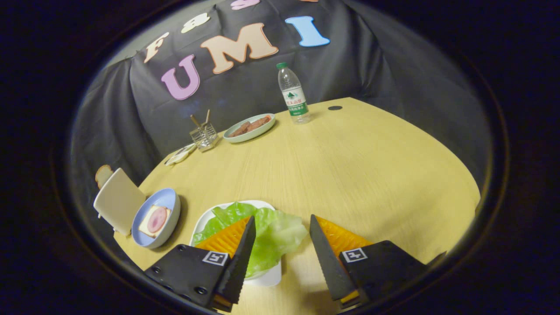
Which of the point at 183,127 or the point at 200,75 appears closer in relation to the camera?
the point at 200,75

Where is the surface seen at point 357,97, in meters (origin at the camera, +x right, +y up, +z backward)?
(0.407, 0.416, -0.635)

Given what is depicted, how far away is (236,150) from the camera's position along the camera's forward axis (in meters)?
0.425

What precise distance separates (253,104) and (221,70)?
32.1 cm

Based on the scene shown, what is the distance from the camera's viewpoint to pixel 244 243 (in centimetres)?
9.3

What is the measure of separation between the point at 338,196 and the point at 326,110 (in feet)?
1.446

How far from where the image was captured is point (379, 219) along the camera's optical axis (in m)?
0.129

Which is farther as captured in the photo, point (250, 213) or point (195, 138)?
point (195, 138)

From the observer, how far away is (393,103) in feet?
1.942

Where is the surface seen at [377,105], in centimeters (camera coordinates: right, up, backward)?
(54.8, 38.6, -63.4)

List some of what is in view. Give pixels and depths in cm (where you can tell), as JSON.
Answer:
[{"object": "counter", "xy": [350, 175], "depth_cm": 20.9}, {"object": "water bottle", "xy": [294, 94]}, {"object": "white tray", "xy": [267, 276]}]

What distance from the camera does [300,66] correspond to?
0.582m

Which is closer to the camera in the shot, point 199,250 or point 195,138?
point 199,250

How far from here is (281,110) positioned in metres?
0.756

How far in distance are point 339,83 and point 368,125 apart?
1.495 ft

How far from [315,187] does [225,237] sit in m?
0.153

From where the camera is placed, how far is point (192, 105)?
69.3cm

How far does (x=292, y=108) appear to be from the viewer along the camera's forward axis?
407 mm
